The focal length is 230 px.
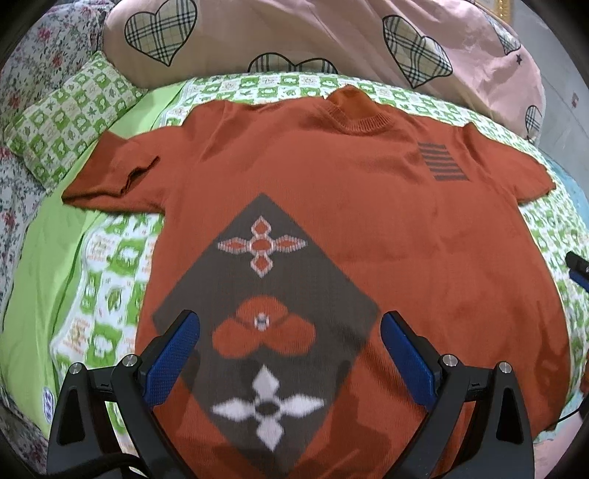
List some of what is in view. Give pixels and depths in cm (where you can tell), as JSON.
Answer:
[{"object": "green-and-white checked sheet", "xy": [110, 279], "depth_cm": 17.0}, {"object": "green checked pillow", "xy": [70, 114]}, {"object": "orange knitted short-sleeved sweater", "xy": [331, 192], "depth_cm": 22.8}]

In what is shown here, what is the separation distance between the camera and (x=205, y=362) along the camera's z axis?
0.137 metres

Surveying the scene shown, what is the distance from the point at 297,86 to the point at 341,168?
25.8 centimetres

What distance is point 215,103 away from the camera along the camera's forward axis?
280 millimetres

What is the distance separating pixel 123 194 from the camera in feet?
0.742

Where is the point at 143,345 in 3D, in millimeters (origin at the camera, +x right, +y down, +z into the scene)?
(-116, 77, 140)

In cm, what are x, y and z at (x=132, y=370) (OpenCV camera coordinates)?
(-5.8, 4.5, 5.9)

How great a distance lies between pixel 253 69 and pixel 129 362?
1.818ft

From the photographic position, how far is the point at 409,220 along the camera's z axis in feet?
0.701

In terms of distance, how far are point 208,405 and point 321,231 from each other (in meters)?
0.170

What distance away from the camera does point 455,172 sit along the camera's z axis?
0.264 meters

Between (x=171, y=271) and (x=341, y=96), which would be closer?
(x=171, y=271)

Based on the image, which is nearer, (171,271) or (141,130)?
(171,271)

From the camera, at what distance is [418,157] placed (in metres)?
0.271

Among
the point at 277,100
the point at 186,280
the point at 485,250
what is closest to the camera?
the point at 186,280

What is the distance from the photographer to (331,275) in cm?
17.9

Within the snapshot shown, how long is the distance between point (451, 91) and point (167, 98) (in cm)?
68.9

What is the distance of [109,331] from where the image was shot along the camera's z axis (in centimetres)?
14.4
